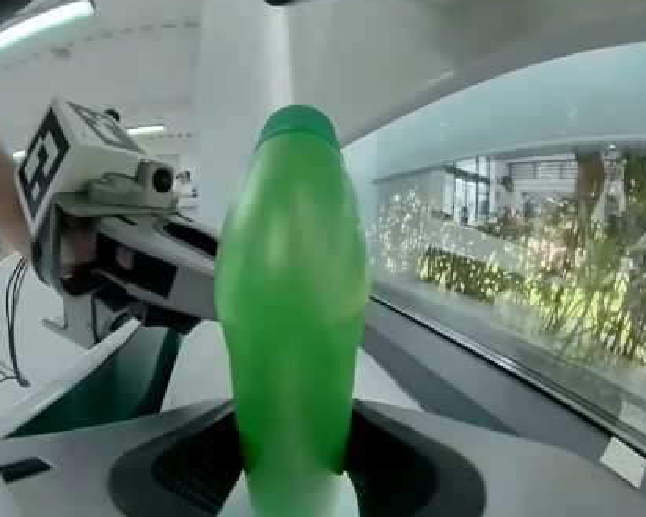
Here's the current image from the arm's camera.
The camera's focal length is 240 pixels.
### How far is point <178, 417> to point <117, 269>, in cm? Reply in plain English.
approx 8.4 centimeters

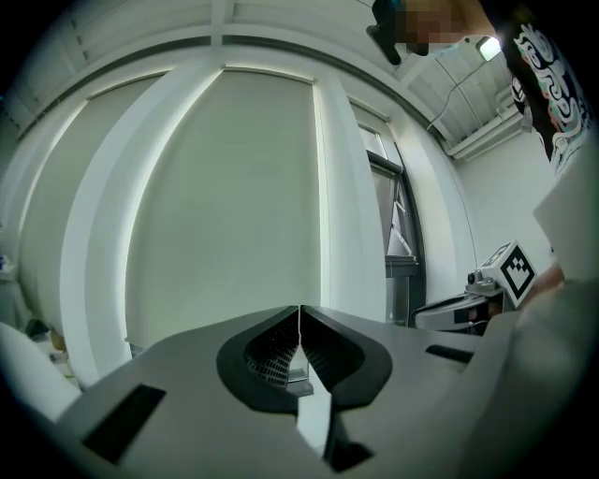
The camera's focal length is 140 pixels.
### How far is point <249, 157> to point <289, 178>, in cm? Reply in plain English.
approx 21.4 centimeters

